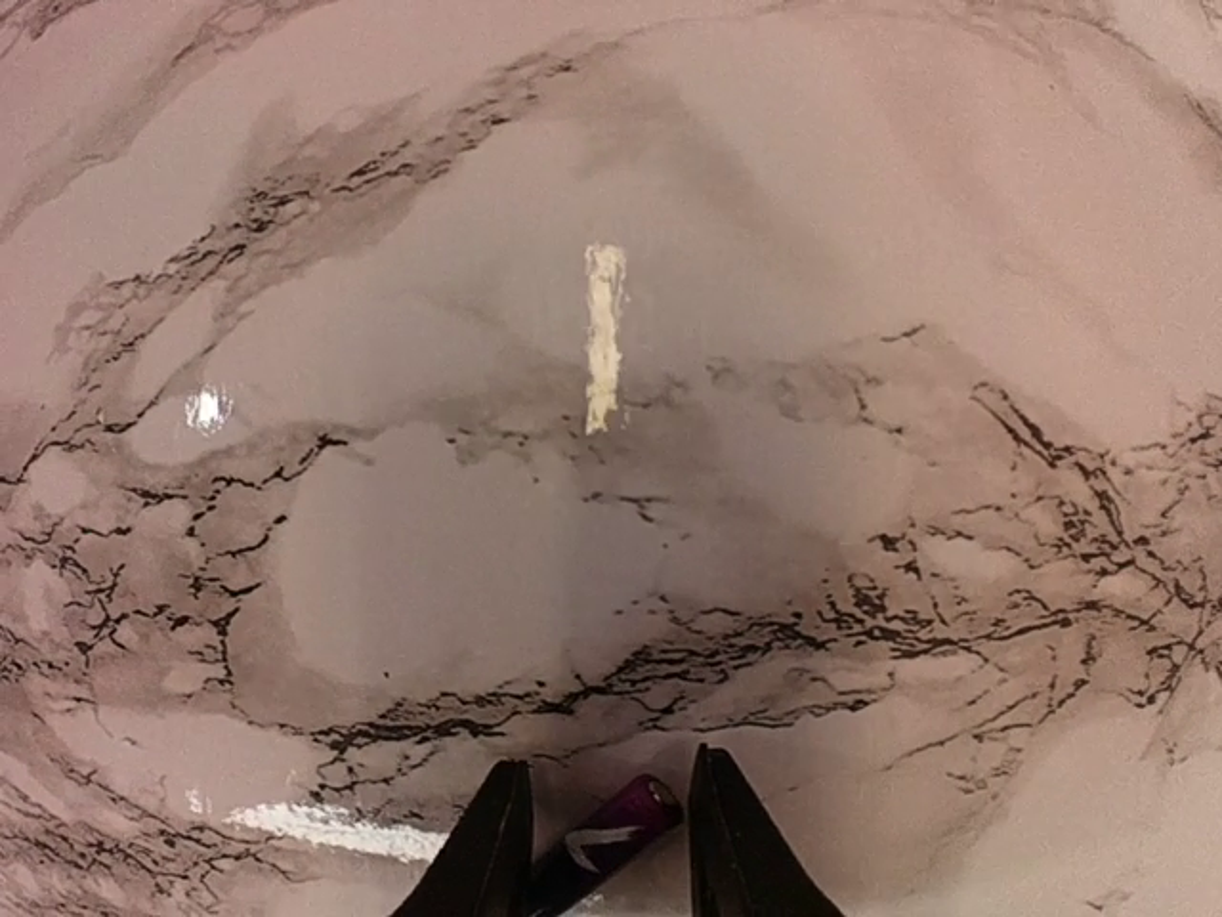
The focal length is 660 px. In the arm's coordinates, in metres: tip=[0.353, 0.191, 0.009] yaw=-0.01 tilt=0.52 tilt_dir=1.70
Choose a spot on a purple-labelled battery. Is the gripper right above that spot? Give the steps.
Purple-labelled battery: pixel (642, 810)
Where the gripper would land: (611, 775)
Gap right in the image ≈ 0.005 m
Gap up in the image ≈ -0.006 m
Image right, in the arm's axes = (cos(yaw), sin(yaw)) = (cos(-0.01), sin(-0.01)) = (1.000, -0.010)
Image up, in the arm's axes = (-sin(yaw), cos(yaw)) = (0.010, 1.000)
Move = gap right * image right + gap up * image up = 0.005 * (1.000, -0.010) + (-0.006) * (0.010, 1.000) = (0.005, -0.006) m
Goal = tip + move = (0.353, 0.191) + (0.005, -0.006) = (0.358, 0.185) m
Distance to move = sqrt(0.005^2 + (-0.006)^2) = 0.008 m
Lined up (within 0.02 m)? 0.008 < 0.02, so yes
